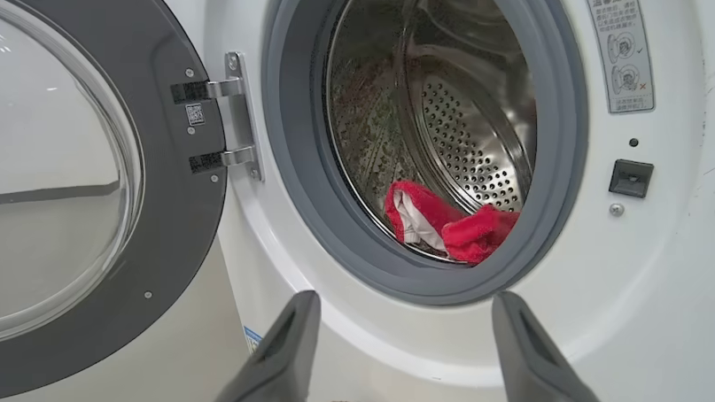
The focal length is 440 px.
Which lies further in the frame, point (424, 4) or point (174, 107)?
point (424, 4)

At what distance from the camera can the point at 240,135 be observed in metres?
0.537

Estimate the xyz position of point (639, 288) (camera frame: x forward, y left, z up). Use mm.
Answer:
(276, -192, -58)

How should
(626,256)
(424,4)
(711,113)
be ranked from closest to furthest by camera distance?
(711,113), (626,256), (424,4)

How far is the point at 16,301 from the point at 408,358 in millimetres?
394

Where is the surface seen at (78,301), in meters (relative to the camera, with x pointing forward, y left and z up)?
(0.454, 0.287, -0.104)

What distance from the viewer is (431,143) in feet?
2.715

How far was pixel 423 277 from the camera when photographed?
440mm

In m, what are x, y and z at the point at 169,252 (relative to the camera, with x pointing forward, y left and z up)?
(0.505, 0.213, -0.060)

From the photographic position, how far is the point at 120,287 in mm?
477

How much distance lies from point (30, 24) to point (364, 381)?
47.6 cm

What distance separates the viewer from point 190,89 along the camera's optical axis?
1.607ft

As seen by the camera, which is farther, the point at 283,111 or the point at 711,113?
the point at 283,111

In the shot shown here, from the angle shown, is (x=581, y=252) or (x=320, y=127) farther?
(x=320, y=127)

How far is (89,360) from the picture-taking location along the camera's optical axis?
1.553 ft

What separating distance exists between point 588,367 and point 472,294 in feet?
0.375

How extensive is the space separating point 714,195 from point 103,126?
0.477 metres

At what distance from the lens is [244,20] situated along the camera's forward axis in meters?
0.485

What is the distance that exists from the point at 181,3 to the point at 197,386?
61.7cm

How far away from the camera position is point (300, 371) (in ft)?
0.289

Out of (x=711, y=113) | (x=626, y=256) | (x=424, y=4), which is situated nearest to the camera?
(x=711, y=113)

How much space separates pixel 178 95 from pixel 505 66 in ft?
1.535

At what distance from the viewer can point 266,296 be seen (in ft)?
1.982
